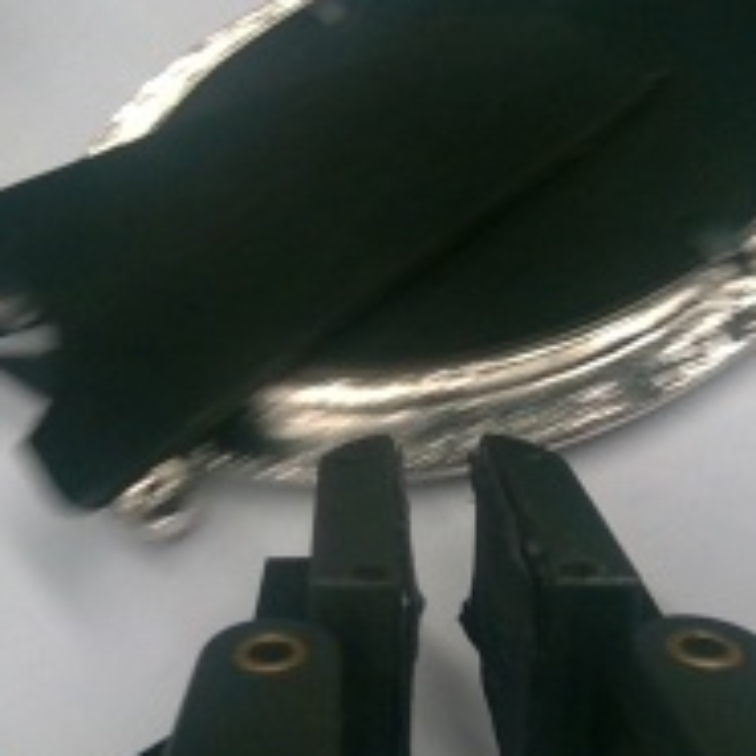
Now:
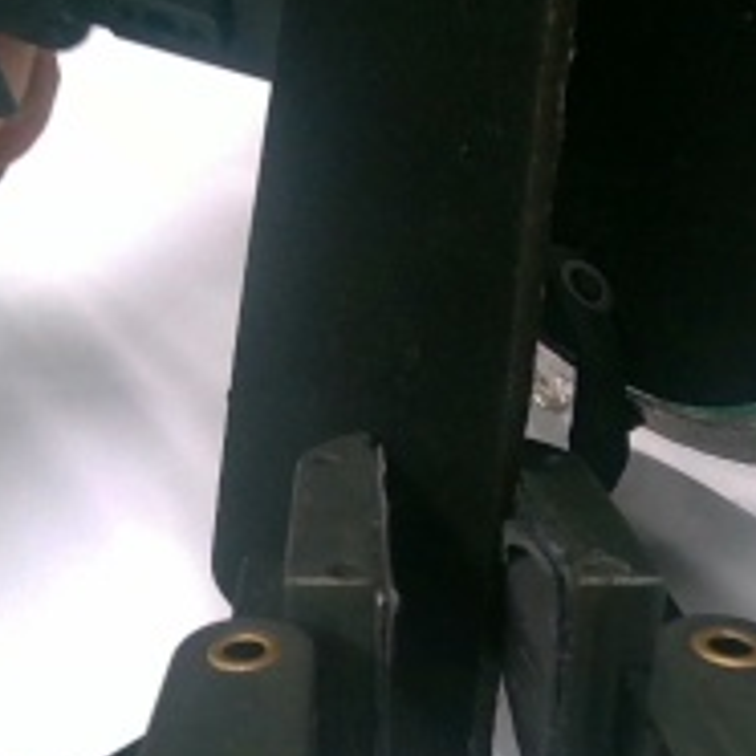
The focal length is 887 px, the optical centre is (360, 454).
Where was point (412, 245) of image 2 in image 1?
moved
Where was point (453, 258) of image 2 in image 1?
moved
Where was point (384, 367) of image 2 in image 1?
moved
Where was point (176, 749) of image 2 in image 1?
on the gripper
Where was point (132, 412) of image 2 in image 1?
out of view
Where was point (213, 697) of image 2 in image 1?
on the gripper
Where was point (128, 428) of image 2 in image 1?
out of view
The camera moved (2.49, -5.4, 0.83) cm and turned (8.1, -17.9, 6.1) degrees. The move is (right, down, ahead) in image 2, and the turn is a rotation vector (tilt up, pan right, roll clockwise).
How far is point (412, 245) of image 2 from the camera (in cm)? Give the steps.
Match in image 1: it moved, so can't triangulate
Depth by eye ≈ 9.0 cm
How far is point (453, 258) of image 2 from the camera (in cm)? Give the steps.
Match in image 1: it moved, so can't triangulate
Depth by eye ≈ 8.4 cm
